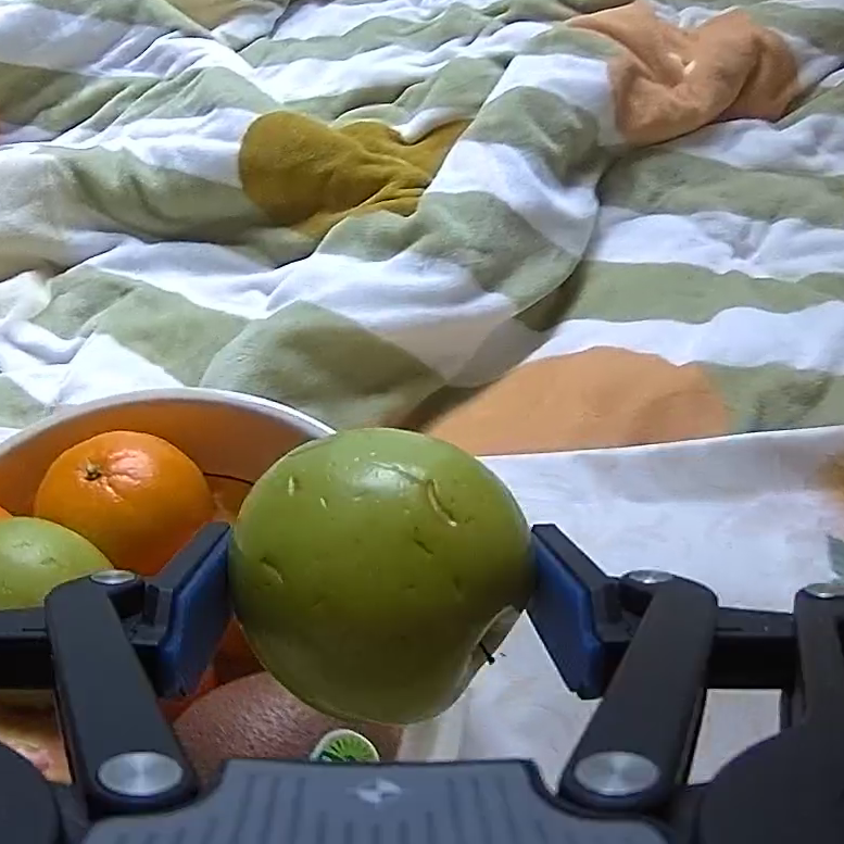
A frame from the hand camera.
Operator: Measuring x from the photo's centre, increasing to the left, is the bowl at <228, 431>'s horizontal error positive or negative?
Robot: Positive
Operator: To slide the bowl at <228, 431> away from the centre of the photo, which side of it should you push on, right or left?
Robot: Right
